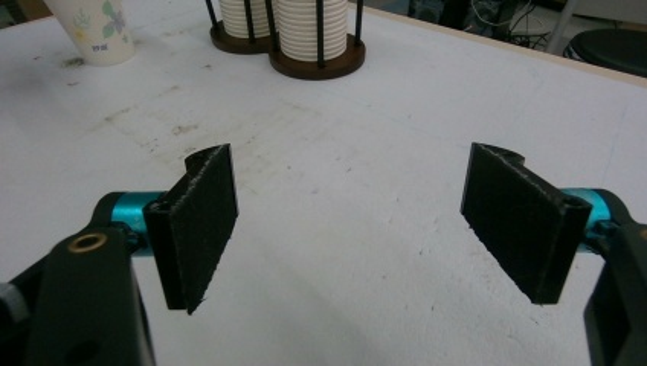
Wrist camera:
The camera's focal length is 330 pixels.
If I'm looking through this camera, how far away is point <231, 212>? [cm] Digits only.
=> 11.4
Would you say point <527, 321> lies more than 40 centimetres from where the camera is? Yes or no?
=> No.
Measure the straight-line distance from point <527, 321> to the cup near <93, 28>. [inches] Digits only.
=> 17.7
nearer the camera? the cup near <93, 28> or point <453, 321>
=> point <453, 321>
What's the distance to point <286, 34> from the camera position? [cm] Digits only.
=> 33.5
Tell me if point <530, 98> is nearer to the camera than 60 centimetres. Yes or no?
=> Yes.
